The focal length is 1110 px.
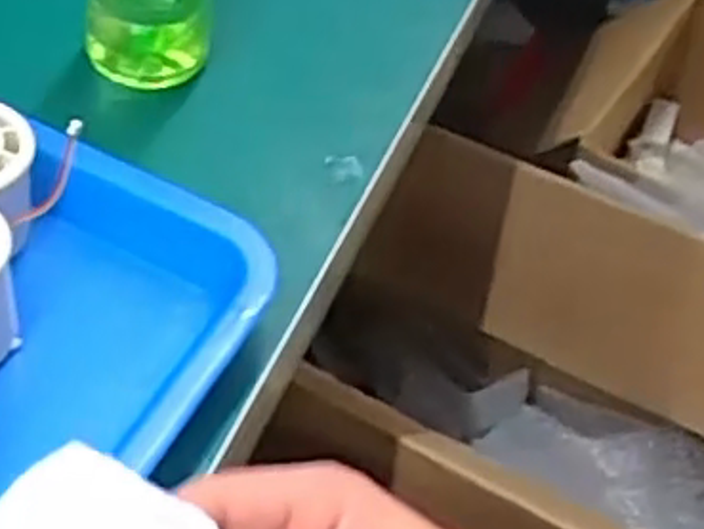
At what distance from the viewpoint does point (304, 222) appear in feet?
1.765

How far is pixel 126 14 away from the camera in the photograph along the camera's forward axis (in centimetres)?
55.3

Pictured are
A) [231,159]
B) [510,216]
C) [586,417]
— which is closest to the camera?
[231,159]

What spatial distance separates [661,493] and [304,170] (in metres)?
0.765

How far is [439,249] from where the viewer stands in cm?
113.0

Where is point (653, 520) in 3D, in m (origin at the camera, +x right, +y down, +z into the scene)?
(0.303, 0.260, 1.187)

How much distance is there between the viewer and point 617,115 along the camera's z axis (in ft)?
4.411

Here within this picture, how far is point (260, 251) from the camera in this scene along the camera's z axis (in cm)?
47.9

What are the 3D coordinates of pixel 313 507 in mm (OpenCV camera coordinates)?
(-11, 66, 308)

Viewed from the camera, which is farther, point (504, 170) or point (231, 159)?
point (504, 170)

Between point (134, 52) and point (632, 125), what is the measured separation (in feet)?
3.060

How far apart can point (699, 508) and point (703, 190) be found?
0.413 meters

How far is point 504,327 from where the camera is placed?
113.3cm

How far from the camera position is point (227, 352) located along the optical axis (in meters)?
0.463

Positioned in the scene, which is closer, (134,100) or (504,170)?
(134,100)

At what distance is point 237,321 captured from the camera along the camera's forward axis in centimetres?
47.1

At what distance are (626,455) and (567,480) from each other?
69 millimetres

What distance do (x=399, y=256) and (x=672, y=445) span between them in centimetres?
35.4

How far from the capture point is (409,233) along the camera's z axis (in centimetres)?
111.3

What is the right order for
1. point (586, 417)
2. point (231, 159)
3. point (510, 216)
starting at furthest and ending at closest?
1. point (586, 417)
2. point (510, 216)
3. point (231, 159)

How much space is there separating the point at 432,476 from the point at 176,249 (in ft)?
1.404

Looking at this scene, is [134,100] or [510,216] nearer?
[134,100]

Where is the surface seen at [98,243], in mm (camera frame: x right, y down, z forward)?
(-115, -9, 497)
